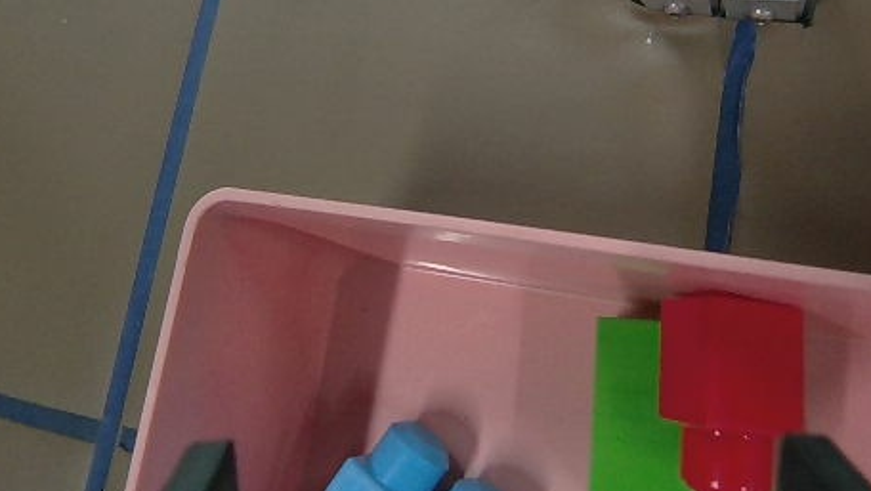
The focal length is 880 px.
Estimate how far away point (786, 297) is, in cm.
26.5
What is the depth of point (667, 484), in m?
0.289
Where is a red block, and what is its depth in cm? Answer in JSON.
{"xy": [732, 348], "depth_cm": 27.4}
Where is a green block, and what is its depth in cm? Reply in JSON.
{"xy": [635, 457], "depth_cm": 29.4}
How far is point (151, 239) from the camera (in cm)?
41.3
